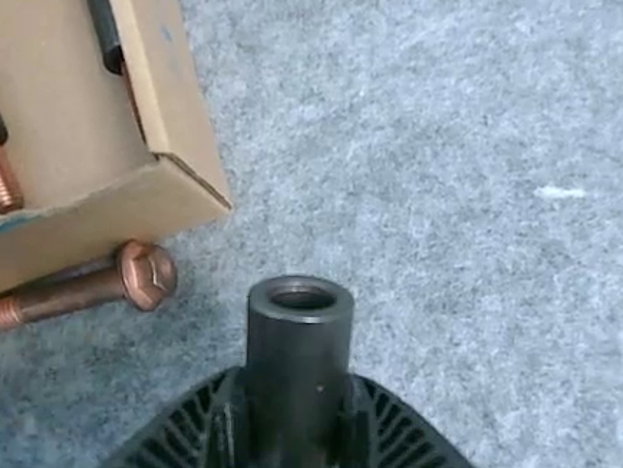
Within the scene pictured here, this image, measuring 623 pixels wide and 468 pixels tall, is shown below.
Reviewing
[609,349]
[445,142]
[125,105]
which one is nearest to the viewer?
[609,349]

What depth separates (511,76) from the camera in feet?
0.626

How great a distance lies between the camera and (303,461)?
0.120 metres

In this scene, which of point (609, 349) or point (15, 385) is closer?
point (609, 349)

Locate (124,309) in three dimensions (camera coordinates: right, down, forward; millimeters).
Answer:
(-57, 23, 198)

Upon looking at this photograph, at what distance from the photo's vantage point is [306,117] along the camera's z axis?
20.1 centimetres

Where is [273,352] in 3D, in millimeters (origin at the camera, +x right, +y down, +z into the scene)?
(-7, 21, 114)

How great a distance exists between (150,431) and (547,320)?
0.375 ft

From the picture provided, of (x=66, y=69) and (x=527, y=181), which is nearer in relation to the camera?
(x=527, y=181)

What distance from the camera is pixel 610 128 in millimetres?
182

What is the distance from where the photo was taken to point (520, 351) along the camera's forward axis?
6.81 inches

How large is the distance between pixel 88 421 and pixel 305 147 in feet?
0.342

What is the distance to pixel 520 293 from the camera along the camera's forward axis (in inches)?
6.95

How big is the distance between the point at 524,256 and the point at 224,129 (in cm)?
9.8

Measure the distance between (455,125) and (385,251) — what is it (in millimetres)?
43

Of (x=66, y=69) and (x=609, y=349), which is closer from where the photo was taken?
(x=609, y=349)

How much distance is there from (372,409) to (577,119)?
0.379 ft

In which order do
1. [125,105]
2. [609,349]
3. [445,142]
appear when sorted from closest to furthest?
[609,349]
[445,142]
[125,105]

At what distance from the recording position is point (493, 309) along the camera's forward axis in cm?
17.7

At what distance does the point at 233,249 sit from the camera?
0.642 ft

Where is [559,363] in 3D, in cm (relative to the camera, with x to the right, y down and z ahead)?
(6.6, 3.5, 17.0)

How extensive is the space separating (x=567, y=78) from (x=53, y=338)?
6.75 inches

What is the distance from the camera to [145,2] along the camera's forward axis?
175 mm
